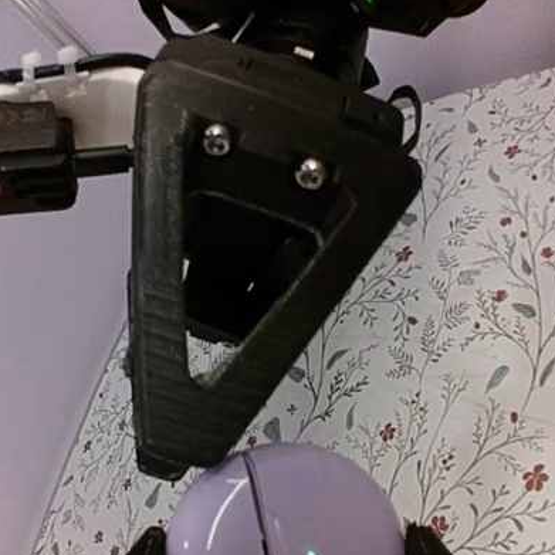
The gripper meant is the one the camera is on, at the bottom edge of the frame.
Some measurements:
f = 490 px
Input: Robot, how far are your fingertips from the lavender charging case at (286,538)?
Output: 1.5 centimetres.
